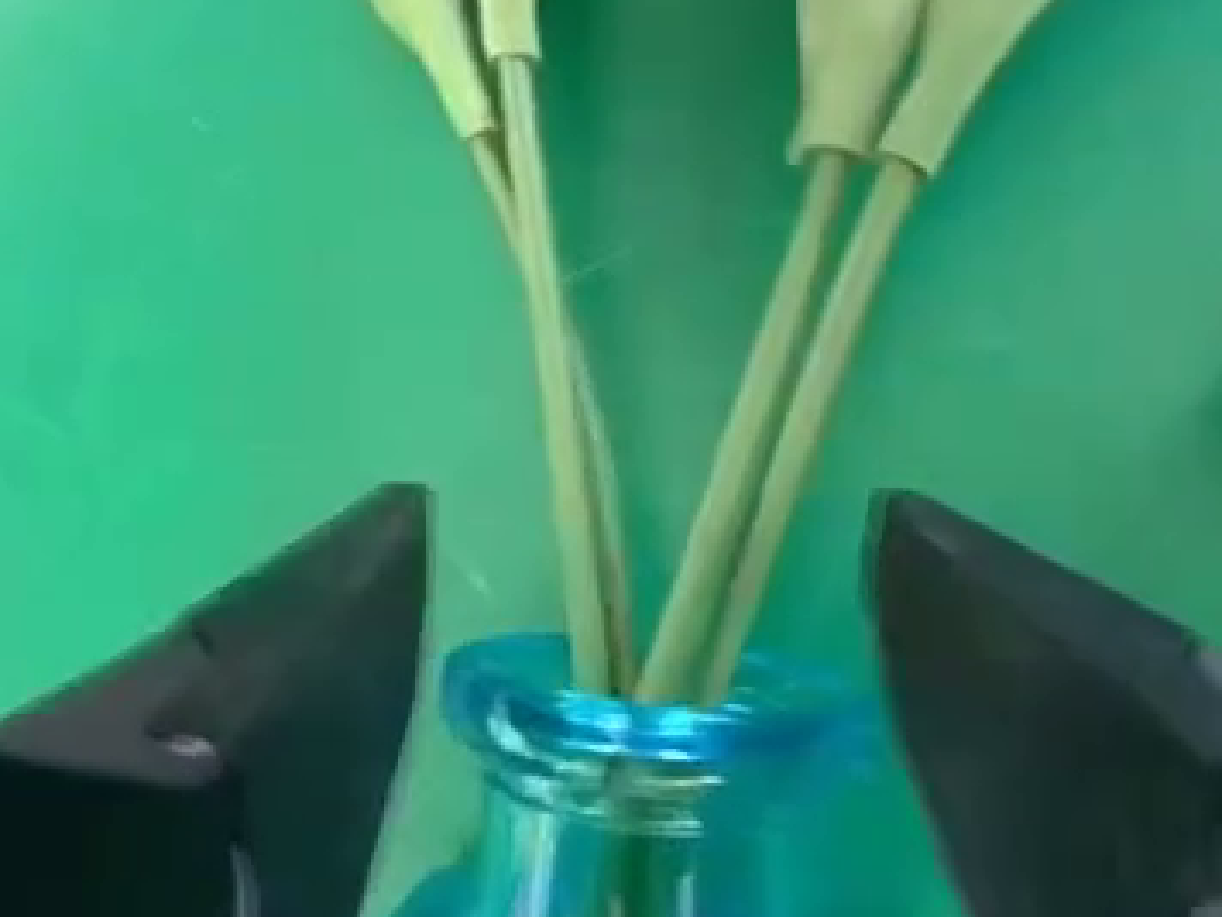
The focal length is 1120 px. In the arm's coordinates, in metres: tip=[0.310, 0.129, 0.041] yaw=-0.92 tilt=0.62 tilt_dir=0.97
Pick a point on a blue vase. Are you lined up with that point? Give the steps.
Blue vase: pixel (605, 808)
Spot straight below the gripper: (670, 563)
Offset right in the picture ≈ -0.007 m
Offset up in the picture ≈ -0.027 m
Picture right, in the arm's axes = (cos(yaw), sin(yaw)) = (cos(-0.92), sin(-0.92)) = (0.606, -0.796)
Picture up, in the arm's axes = (-sin(yaw), cos(yaw)) = (0.796, 0.606)
Move = offset right × picture right + offset up × picture up = -0.007 × (0.606, -0.796) + (-0.027) × (0.796, 0.606) = (-0.026, -0.011) m
Target = tip + move = (0.310, 0.129) + (-0.026, -0.011) = (0.284, 0.118) m
Length of the move = √((-0.026)² + (-0.011)²) = 0.028 m
Lined up (within 0.02 m)? 0.028 ≥ 0.02, so no
